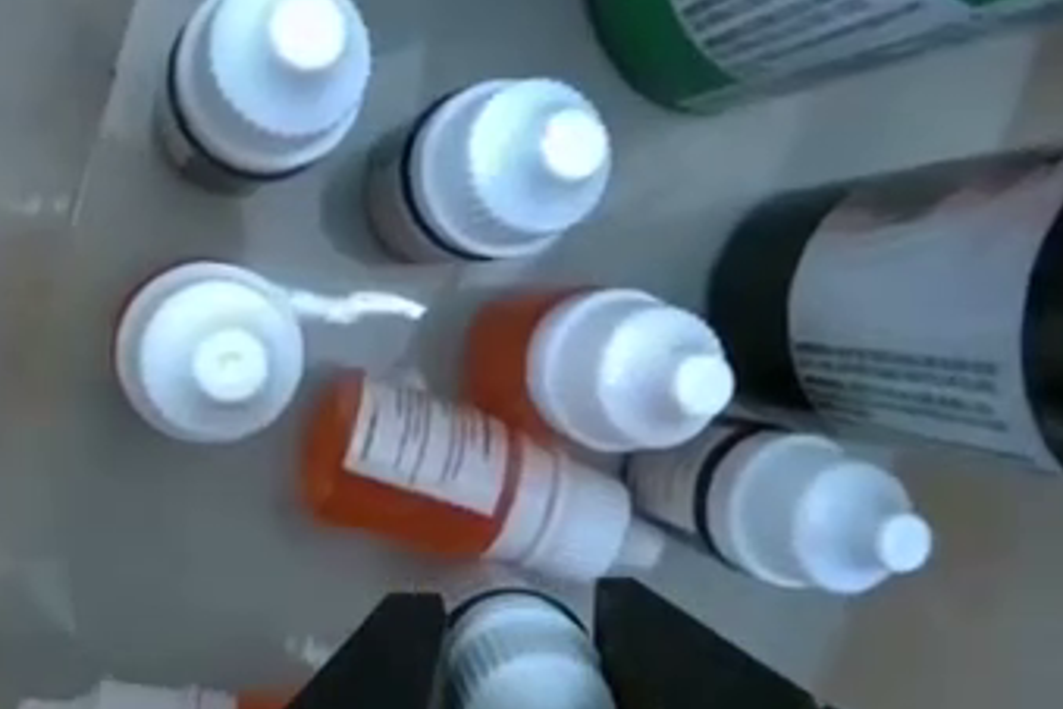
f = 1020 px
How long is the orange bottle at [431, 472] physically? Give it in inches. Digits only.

1.9

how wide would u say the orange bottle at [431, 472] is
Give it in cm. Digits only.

1.8

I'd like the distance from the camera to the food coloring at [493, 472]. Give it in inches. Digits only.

5.0

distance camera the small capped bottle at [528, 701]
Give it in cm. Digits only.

8.5

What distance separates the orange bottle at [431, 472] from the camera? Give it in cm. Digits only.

12.4

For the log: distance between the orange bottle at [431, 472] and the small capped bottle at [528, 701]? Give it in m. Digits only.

0.043

